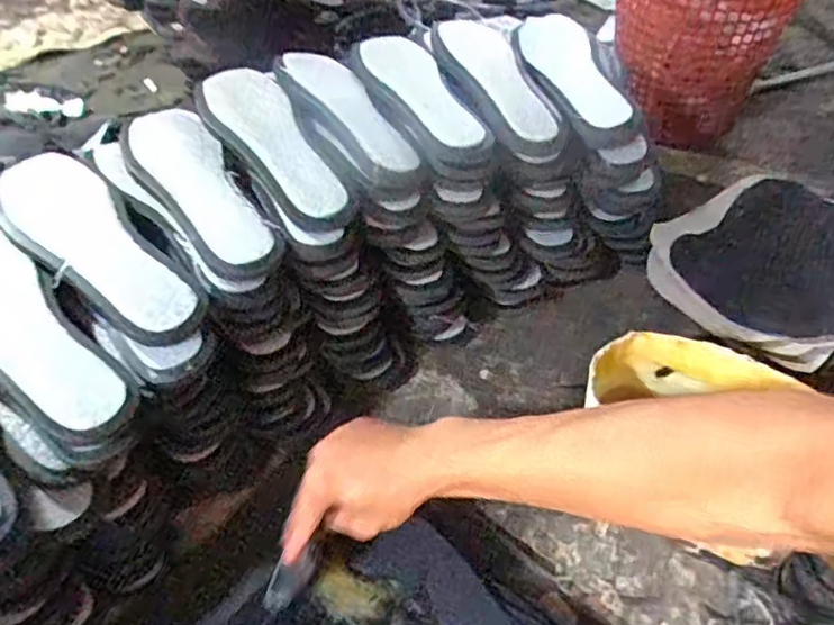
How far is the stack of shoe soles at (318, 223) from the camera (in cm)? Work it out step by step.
Edges: (232, 69), (396, 388)
Real span ≈ 36.4 cm
Span in pixels = √((396 - 232)² + (388 - 69)²) = 359 px
Focal length ≈ 670 px
Depth = focal length × real span / span in pixels = 670 × 36.4 / 359 = 67.9 cm
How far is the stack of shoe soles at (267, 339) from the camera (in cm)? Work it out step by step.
Edges: (130, 119), (323, 421)
Real span ≈ 34.2 cm
Span in pixels = √((323 - 130)² + (421 - 119)²) = 358 px
Depth = focal length × real span / span in pixels = 670 × 34.2 / 358 = 64.0 cm
